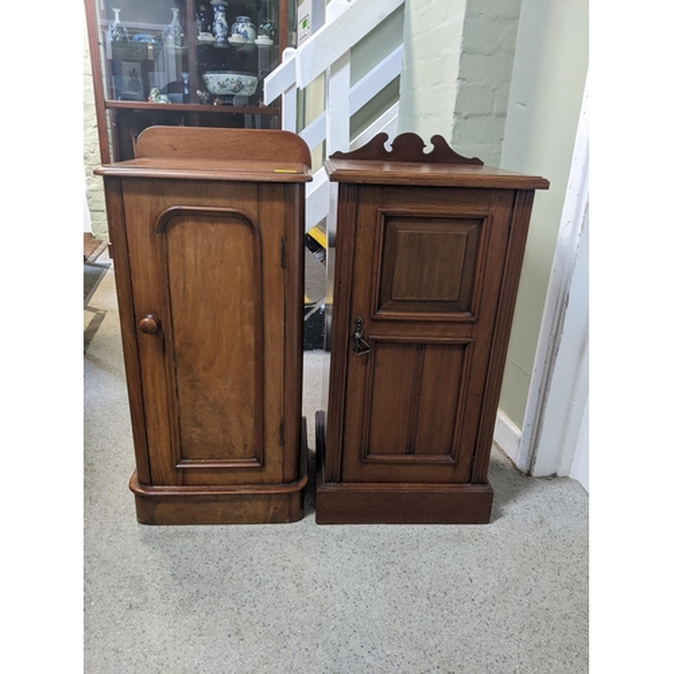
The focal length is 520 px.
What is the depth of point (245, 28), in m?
3.652
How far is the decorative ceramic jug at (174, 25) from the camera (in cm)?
364.8
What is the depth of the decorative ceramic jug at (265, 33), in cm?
368.4
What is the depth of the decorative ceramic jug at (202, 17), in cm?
365.4
